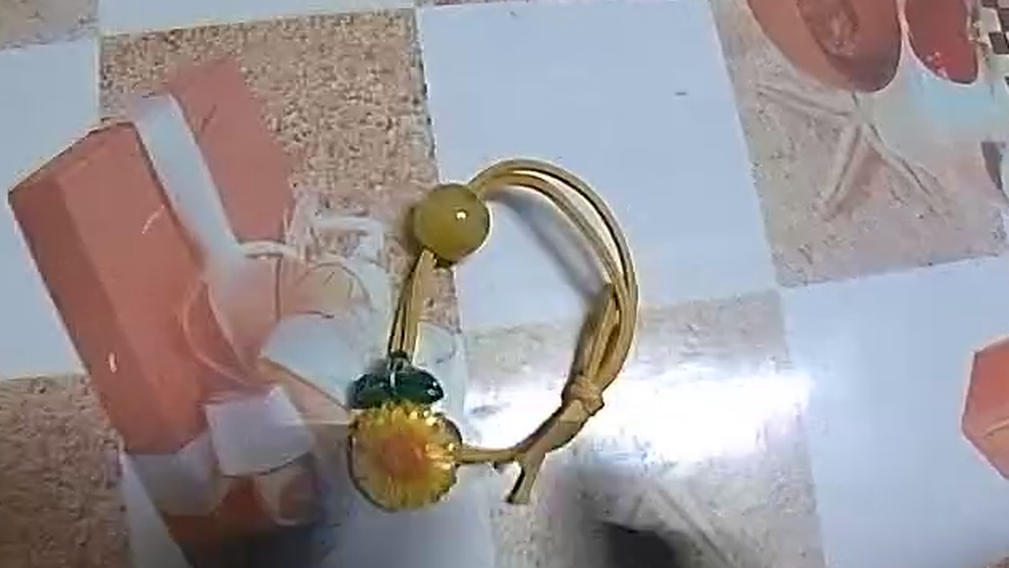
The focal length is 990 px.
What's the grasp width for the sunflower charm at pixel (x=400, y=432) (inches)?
roughly 0.7 inches
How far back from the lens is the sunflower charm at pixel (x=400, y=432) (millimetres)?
roughly 166 millimetres
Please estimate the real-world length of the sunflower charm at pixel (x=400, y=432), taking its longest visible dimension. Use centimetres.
roughly 2.8 centimetres
